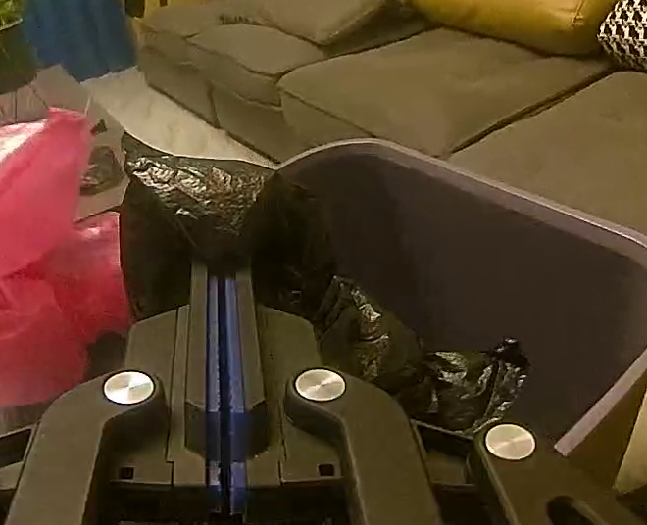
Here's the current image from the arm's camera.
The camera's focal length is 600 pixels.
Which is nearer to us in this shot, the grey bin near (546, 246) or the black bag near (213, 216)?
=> the black bag
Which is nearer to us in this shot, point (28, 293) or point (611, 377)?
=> point (28, 293)
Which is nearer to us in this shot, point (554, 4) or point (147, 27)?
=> point (554, 4)
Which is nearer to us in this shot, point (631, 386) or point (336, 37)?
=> point (631, 386)
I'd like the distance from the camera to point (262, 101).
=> approx. 1610 mm
